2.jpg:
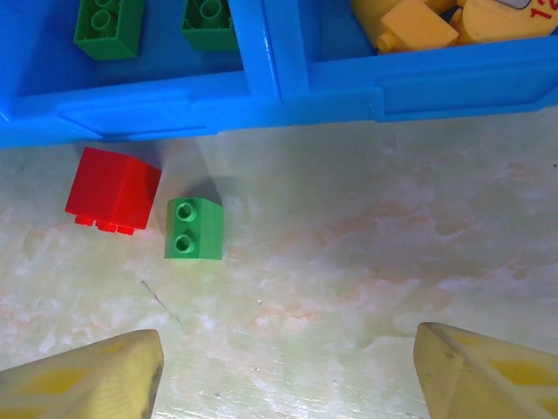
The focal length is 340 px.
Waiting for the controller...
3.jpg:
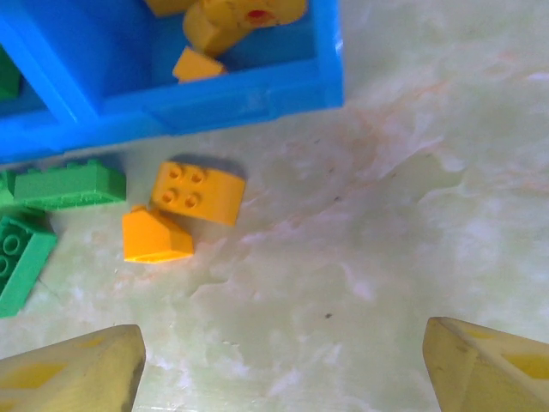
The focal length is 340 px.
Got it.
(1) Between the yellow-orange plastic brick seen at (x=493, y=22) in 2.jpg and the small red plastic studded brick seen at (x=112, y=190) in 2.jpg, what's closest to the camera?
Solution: yellow-orange plastic brick
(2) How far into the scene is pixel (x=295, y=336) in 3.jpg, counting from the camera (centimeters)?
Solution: 20.2
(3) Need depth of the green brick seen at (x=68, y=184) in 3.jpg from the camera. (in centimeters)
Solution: 21.8
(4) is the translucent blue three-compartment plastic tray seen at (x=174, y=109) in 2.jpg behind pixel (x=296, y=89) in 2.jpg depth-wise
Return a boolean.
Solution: true
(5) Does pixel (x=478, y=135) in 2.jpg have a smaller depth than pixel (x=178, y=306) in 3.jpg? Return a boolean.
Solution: true
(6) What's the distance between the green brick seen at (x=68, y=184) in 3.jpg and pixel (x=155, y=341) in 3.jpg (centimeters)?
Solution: 11.8
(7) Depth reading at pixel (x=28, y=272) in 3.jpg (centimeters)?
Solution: 23.0
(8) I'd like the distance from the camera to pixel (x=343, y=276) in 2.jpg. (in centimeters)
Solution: 18.0
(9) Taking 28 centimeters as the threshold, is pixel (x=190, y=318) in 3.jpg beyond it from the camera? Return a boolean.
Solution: false
